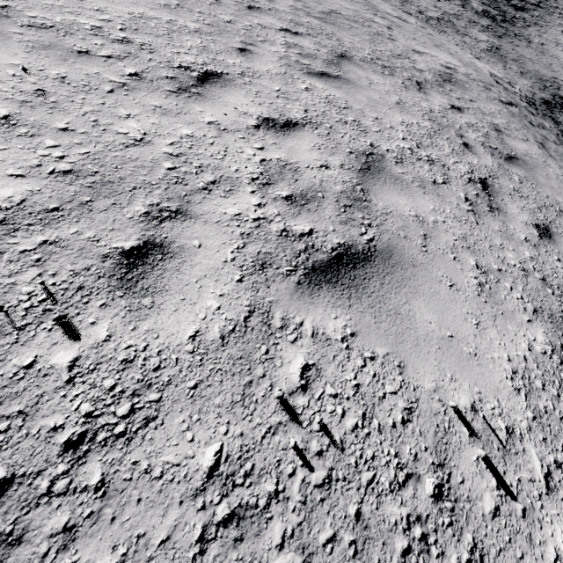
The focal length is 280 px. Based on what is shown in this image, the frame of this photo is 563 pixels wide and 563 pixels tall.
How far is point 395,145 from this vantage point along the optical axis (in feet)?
12.9

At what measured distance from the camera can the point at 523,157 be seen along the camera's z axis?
609cm

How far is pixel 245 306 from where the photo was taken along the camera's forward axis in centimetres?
162

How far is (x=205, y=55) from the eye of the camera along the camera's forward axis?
143 inches

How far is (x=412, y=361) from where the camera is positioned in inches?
71.5

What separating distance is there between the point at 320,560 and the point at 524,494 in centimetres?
129

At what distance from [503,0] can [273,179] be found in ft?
205

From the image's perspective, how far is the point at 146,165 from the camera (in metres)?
2.10

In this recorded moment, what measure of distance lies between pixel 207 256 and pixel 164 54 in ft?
9.98

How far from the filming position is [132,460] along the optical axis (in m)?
1.06

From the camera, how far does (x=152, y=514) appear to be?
99 centimetres

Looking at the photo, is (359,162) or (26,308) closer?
(26,308)

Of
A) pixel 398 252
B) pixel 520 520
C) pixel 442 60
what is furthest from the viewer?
pixel 442 60

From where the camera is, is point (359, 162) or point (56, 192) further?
point (359, 162)

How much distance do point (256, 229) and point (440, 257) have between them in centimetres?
184

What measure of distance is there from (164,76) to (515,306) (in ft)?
13.9

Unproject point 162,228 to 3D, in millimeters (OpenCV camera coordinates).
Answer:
(-752, -336, 1775)

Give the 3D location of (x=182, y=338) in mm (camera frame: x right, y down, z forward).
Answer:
(-488, 280, 1388)

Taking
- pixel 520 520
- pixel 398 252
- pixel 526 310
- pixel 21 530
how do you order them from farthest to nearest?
1. pixel 526 310
2. pixel 398 252
3. pixel 520 520
4. pixel 21 530

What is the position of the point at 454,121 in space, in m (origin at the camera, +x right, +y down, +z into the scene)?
(3.55, -3.28, 5.79)

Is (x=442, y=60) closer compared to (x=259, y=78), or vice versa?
(x=259, y=78)

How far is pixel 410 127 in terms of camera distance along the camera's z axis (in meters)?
4.59

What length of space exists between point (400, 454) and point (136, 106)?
10.7 ft
